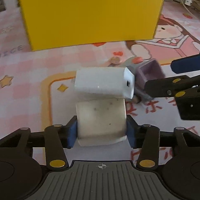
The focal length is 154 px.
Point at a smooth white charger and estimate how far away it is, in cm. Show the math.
Pixel: (104, 82)
Endpoints: (104, 97), (104, 67)
Size in the image = 97 - 67 = 30 px
Physical size ≈ 2.8 cm
Depth = focal length · physical size / size in the image = 154 · 2.8 / 30 = 14.4 cm
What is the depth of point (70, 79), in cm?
21.4
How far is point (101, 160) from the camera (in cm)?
14.3
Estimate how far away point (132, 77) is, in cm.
15.3
